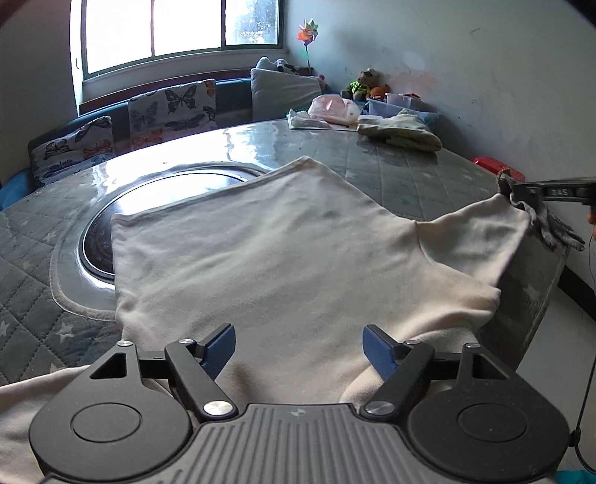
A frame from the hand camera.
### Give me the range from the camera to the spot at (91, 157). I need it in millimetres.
1252 mm from the camera.

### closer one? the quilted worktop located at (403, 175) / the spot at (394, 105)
Pretty sure it's the quilted worktop located at (403, 175).

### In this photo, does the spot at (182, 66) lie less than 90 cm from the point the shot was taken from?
Nope.

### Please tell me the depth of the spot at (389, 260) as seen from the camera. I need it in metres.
It's roughly 0.234 m from the lens.

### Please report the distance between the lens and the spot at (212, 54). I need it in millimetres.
Roughly 1981 mm from the viewpoint.

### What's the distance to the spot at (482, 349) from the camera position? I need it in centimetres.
8.3 cm from the camera.

